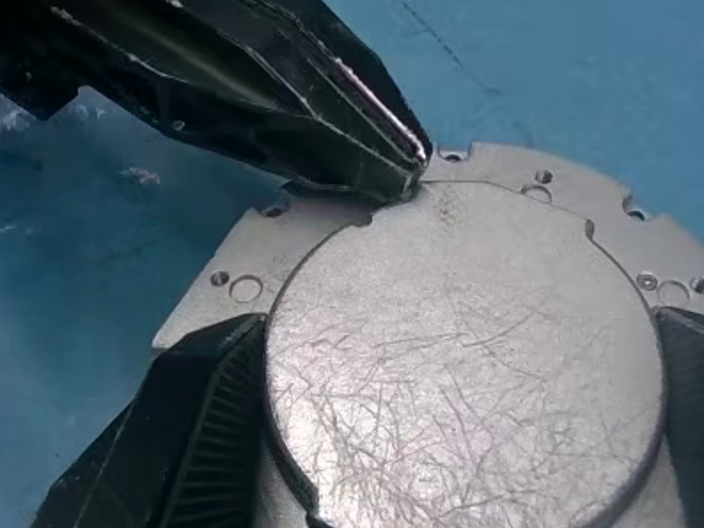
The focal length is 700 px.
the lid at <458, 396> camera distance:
3.5 inches
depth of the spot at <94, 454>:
2.7 inches
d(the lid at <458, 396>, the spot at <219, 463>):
1.2 inches
